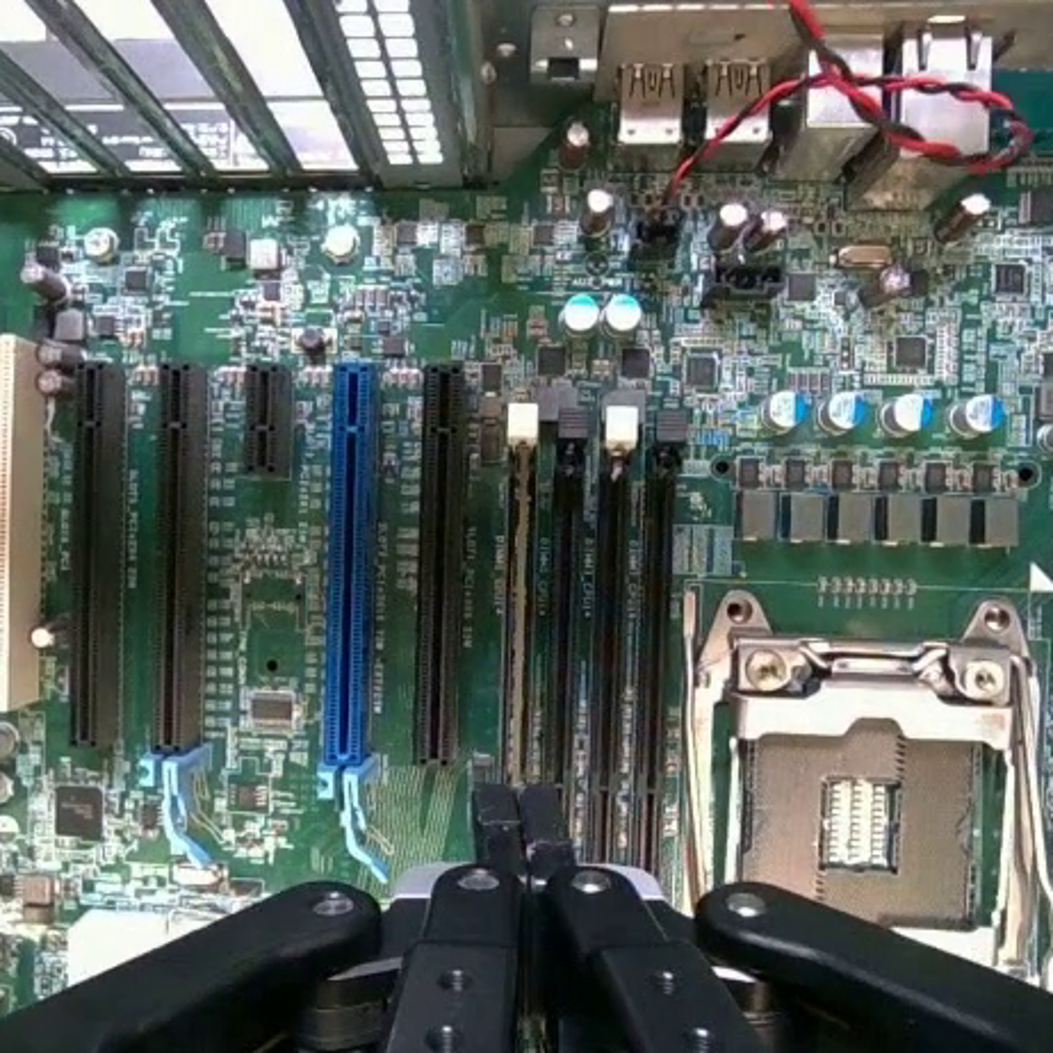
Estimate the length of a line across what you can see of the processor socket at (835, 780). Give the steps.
Physical size ≈ 7.4 cm
Opposite edges: (690, 775), (1041, 788)
Size in pixels = √((1041 − 690)² + (788 − 775)²) = 351 px
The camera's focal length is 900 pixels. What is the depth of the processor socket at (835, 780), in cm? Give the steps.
Distance from the camera = focal length × physical size ÷ size in pixels = 900 × 7.4 ÷ 351 = 19.0 cm
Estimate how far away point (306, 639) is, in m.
0.211
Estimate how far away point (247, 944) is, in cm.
9.4
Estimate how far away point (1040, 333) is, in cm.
19.6
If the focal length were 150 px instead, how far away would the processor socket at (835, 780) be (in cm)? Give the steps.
Distance from the camera = focal length × physical size ÷ size in pixels = 150 × 7.4 ÷ 351 = 3.2 cm
